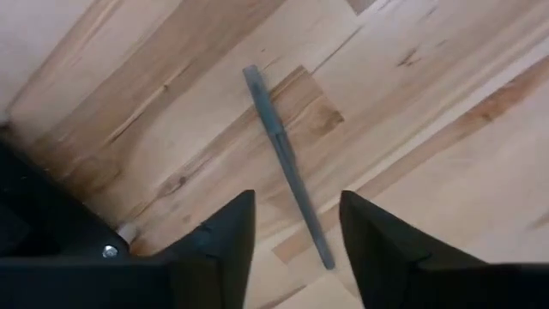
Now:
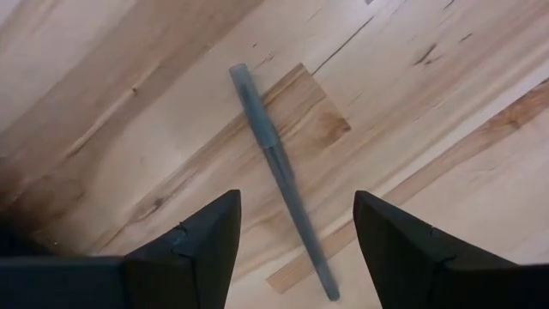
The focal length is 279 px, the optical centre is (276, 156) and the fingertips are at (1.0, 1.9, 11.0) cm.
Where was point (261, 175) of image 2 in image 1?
[269, 158]
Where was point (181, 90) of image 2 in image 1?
[203, 87]
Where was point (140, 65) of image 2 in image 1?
[170, 67]
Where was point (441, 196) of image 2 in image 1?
[423, 181]
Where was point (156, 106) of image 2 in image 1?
[183, 99]
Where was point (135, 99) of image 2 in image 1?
[166, 94]
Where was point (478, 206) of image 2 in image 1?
[456, 190]
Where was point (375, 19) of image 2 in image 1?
[364, 28]
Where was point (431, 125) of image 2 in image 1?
[412, 118]
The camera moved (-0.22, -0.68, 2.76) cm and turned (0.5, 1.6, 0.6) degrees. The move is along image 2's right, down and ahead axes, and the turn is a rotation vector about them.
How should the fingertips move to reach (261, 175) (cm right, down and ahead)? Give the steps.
Match in image 1: (269, 158)
Lens distortion: small, but the point shifts too little to triangulate reliably
Depth ≈ 14.6 cm
Right of the camera = (x - centre x) × depth / focal length = (261 - 276) × 14.6 / 279 = -0.8 cm
Down from the camera = (y - centre y) × depth / focal length = (175 - 156) × 14.6 / 279 = 1.0 cm
From the fingertips = (right, down, depth) - fingertips = (-0.8, 1.0, 14.6) - (1.0, 1.9, 11.0) = (-1.8, -0.9, 3.6) cm
Is that point where the fingertips would close? no
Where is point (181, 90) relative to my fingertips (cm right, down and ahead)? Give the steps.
Match in image 1: (203, 87)
Lens distortion: small
With the camera's turn undone = (203, 87) rotated by (-0.5, -1.6, -0.6) degrees = (194, 90)
Disparity in x = 194 - 181 = 13 px
Pixels from centre = 194 - 276 = -82 px
Depth = (focal length × move right - pixels from centre × move ahead) / disparity = (279 × (-0.22) - (-82) × 2.76) / 13 = (-61.38 - (-226.32)) / 13 = 164.94 / 13 = 12.7 cm
Right of the camera = (x - centre x) × depth / focal length = (181 - 276) × 12.7 / 279 = -4.3 cm
Down from the camera = (y - centre y) × depth / focal length = (90 - 156) × 12.7 / 279 = -3.0 cm
From the fingertips = (right, down, depth) - fingertips = (-4.3, -3.0, 12.7) - (1.0, 1.9, 11.0) = (-5.3, -4.9, 1.7) cm
Is that point where the fingertips would close? no
